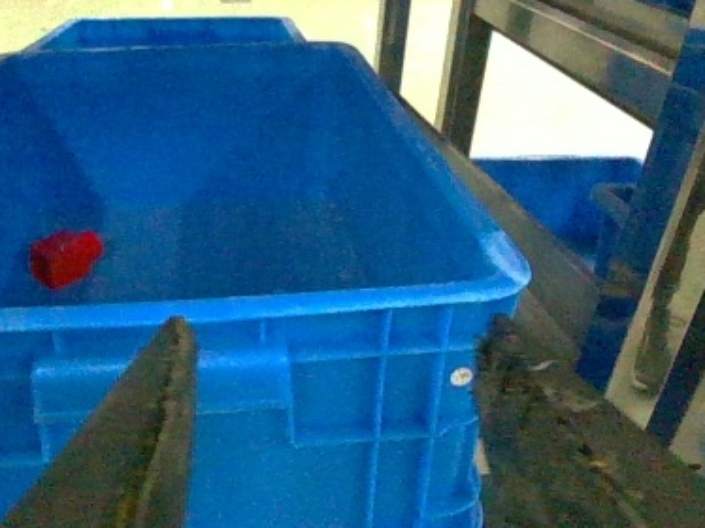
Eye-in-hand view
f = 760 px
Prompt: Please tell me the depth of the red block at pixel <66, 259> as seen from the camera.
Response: The camera is 62.0 centimetres from the red block at pixel <66, 259>.

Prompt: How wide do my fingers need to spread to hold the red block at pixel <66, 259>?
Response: The red block at pixel <66, 259>: about 5.7 centimetres.

